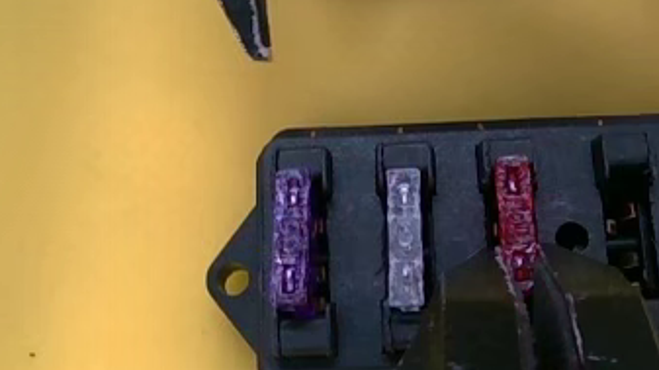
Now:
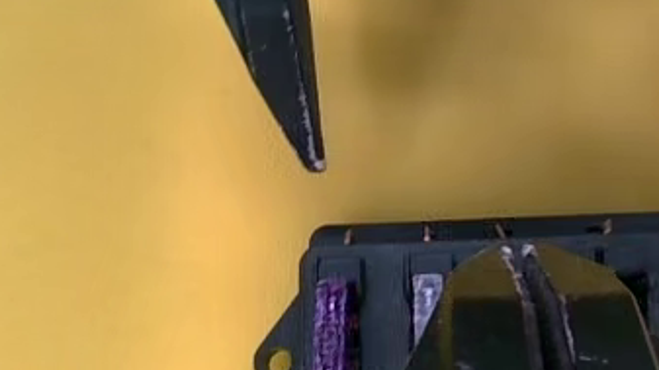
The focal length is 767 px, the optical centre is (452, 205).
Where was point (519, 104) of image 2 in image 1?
[499, 4]
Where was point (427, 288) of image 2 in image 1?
[402, 184]
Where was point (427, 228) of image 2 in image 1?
[400, 127]
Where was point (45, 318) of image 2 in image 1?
out of view
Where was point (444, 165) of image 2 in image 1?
[418, 68]
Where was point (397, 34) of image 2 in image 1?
out of view
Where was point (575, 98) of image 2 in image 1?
out of view
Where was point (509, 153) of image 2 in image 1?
[489, 56]
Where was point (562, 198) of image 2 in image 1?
[547, 105]
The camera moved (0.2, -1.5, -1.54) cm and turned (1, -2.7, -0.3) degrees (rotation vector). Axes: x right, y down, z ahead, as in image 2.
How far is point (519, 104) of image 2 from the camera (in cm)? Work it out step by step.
In image 1: (499, 4)
Lens distortion: small
With the camera's turn undone = (499, 4) rotated by (-1, 2.7, 0.3) degrees = (536, 18)
Disparity in y = 18 − 104 = -86 px
Pixels from centre = 18 − 205 = -187 px
Depth = (focal length × move down − pixels from centre × move ahead) ÷ disparity = (767 × (-1.5) − (-187) × (-1.54)) ÷ (-86) = (-1150.5 − 287.98) ÷ (-86) = -1438.48 ÷ (-86) = 16.7 cm
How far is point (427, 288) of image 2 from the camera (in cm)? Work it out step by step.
In image 1: (402, 184)
Lens distortion: small
With the camera's turn undone = (402, 184) rotated by (-1, 2.7, 0.3) degrees = (438, 197)
Disparity in y = 197 − 288 = -91 px
Pixels from centre = 197 − 205 = -8 px
Depth = (focal length × move down − pixels from centre × move ahead) ÷ disparity = (767 × (-1.5) − (-8) × (-1.54)) ÷ (-91) = (-1150.5 − 12.32) ÷ (-91) = -1162.82 ÷ (-91) = 12.8 cm
